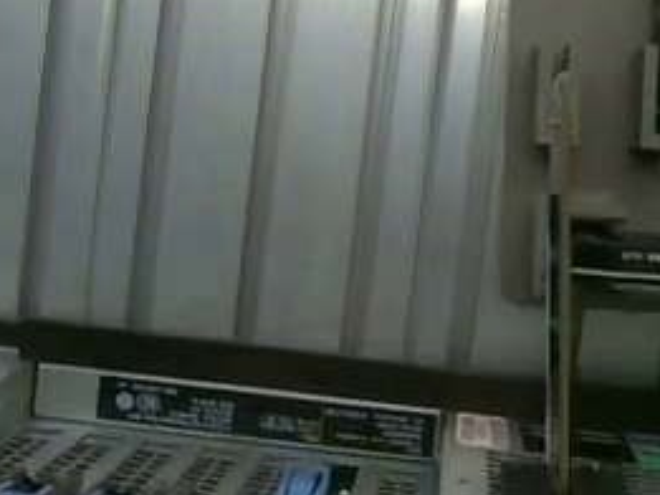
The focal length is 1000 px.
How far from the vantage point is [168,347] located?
365 millimetres

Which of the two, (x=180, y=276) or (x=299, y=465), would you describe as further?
(x=180, y=276)

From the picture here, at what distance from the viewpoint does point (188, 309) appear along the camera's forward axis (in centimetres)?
37.7

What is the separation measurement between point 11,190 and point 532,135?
189mm

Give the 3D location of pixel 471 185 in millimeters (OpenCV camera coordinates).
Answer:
(52, -23, 361)

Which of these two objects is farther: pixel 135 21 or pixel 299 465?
pixel 135 21

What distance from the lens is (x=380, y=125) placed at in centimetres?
36.3

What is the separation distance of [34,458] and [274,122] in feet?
0.45

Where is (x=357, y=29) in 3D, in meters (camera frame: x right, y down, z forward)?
(0.010, -0.080, 0.362)

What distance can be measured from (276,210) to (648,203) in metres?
0.13

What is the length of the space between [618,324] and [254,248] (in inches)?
5.37

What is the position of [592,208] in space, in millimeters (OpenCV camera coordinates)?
(87, -13, 323)

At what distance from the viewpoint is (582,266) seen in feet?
0.94

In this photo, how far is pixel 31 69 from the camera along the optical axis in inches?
14.87

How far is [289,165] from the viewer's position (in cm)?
36.9

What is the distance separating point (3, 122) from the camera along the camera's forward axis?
38.1cm

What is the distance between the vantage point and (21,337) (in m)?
0.38

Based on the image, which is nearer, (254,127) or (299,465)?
(299,465)

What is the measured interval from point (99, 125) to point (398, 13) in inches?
4.54

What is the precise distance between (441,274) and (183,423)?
0.10 m

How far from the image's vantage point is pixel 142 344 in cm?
36.6
